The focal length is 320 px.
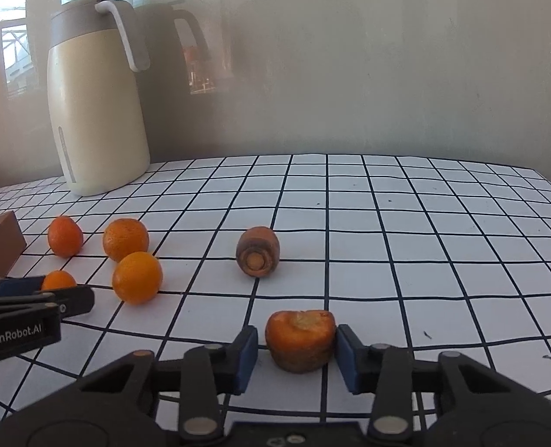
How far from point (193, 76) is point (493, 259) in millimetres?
450

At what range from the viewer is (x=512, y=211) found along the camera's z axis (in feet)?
0.93

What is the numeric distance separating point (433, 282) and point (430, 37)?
14.17 inches

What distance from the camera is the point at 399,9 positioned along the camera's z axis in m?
0.35

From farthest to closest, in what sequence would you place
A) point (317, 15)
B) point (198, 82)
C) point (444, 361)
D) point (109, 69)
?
point (198, 82)
point (317, 15)
point (109, 69)
point (444, 361)

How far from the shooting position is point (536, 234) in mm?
242

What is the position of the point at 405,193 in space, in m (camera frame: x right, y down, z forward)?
(0.138, -0.035, 0.328)

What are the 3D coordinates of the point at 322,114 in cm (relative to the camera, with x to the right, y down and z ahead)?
(6.5, -15.8, 44.8)

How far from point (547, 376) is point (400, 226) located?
177 mm

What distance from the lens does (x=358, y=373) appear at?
0.302 ft

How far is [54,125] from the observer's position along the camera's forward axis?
0.36m

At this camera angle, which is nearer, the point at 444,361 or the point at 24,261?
the point at 444,361

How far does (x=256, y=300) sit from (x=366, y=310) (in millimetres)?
70

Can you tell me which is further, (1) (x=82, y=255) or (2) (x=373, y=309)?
(1) (x=82, y=255)

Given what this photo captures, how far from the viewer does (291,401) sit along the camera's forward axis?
0.14m

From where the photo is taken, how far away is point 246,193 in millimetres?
350

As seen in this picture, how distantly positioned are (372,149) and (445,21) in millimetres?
231

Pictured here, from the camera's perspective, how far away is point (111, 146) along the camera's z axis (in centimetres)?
37.9

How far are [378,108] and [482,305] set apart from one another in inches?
13.14

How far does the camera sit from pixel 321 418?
0.425 ft

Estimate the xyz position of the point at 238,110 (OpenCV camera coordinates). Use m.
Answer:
(-0.057, -0.168, 0.462)

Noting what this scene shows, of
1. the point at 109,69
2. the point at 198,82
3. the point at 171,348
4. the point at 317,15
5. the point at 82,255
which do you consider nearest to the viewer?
the point at 171,348

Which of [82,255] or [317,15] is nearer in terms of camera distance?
[82,255]
